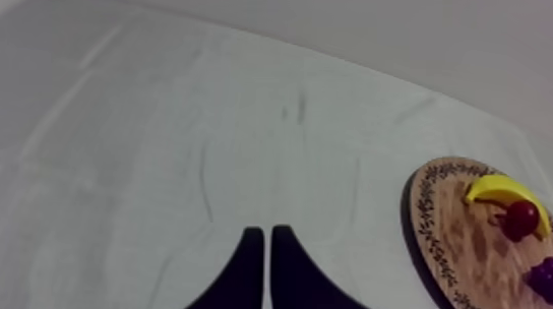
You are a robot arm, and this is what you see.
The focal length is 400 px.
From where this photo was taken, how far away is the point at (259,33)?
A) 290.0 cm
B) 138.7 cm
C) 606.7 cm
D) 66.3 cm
D
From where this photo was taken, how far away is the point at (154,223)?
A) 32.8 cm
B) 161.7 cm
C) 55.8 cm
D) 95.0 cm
A
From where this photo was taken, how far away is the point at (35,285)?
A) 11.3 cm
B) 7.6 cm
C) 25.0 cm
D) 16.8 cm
C
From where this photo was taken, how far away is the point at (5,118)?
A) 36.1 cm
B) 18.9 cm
A
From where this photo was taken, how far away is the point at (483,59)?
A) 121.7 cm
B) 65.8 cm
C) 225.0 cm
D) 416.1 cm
B
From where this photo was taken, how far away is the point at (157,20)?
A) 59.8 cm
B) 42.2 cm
A
